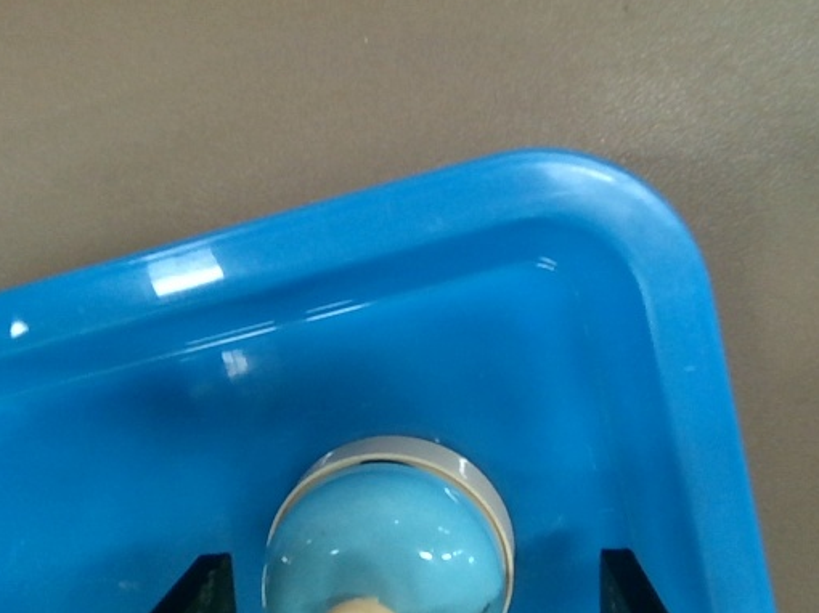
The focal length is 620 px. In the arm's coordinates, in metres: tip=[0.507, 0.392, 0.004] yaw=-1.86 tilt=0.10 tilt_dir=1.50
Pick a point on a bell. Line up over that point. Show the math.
Bell: pixel (386, 584)
Going straight down, the gripper lands at: (417, 562)
Error right in the image ≈ -0.002 m
Error up in the image ≈ 0.011 m (measured in the arm's xy plane; from this camera angle, the point appears below the landing spot)
Image right, in the arm's axes = (cos(yaw), sin(yaw)) = (cos(-1.86), sin(-1.86)) = (-0.285, -0.958)
Image up, in the arm's axes = (-sin(yaw), cos(yaw)) = (0.958, -0.285)
Move = error right · image right + error up · image up = -0.002 · (-0.285, -0.958) + 0.011 · (0.958, -0.285) = (0.011, -0.001) m
Goal = tip + move = (0.507, 0.392) + (0.011, -0.001) = (0.518, 0.391) m
Distance to move = √(0.011² + (-0.001)²) = 0.011 m
Lined up before the move (within 0.02 m)? 0.011 < 0.02, so yes
